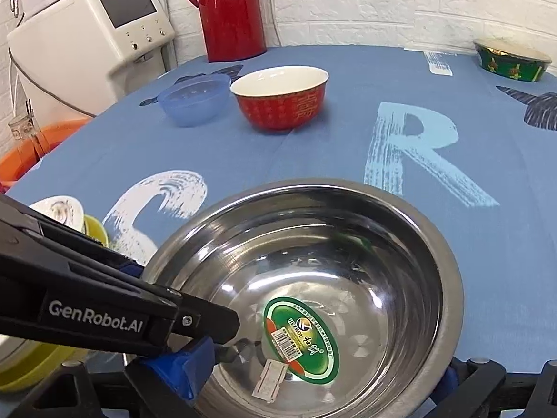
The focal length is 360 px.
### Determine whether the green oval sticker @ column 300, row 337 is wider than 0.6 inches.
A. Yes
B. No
A

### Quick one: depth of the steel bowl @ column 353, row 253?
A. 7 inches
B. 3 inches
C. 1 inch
A

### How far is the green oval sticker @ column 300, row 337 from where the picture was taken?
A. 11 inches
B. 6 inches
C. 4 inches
B

